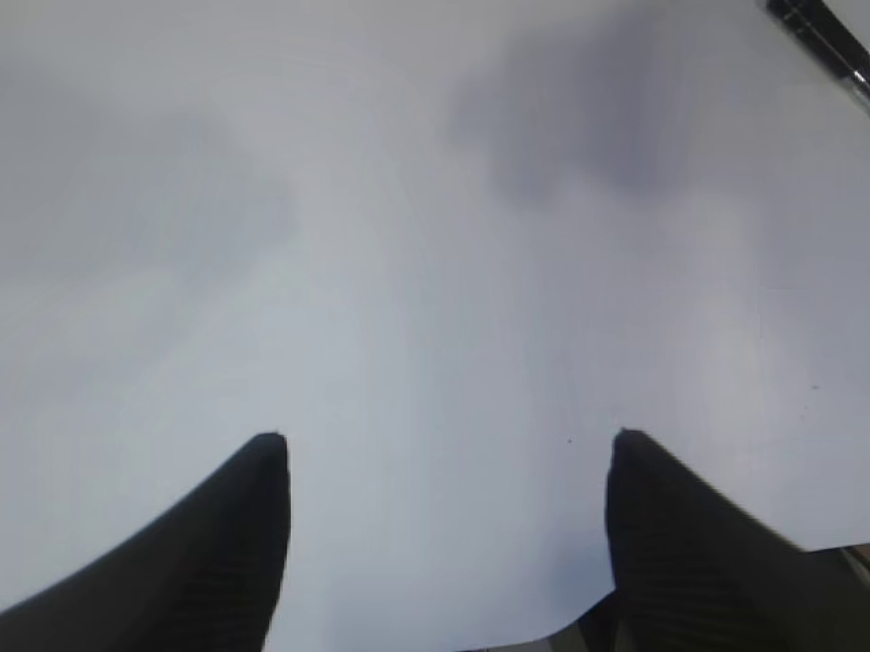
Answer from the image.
The black pen @ <840, 61> is the target. How far do I shift sideways and vertically to align? A rough figure will do.
16 centimeters right, then 7 centimeters up

What's the depth to the black pen @ <840, 61>? A rough figure will do.
approx. 27 centimeters

